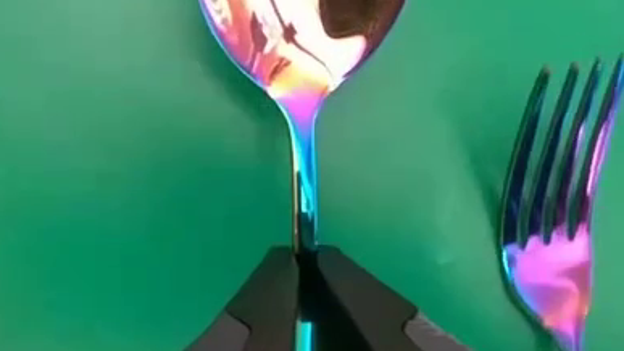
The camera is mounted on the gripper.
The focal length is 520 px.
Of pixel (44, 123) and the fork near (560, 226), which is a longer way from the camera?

The fork near (560, 226) sits farther back.

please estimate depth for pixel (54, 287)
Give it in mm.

Around 113 millimetres.

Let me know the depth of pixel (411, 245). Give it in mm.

Maybe 129 millimetres.

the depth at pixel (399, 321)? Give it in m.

Looks like 0.07 metres.

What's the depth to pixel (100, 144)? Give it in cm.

Looks like 11 centimetres.

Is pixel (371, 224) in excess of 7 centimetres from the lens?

yes

